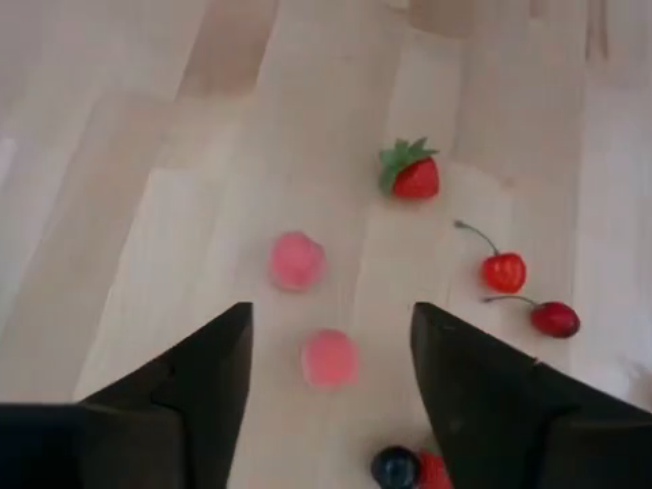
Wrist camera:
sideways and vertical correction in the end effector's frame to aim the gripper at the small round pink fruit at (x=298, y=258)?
Left: 0.3 cm, down: 3.2 cm.
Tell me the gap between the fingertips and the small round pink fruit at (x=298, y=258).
13.4 cm.
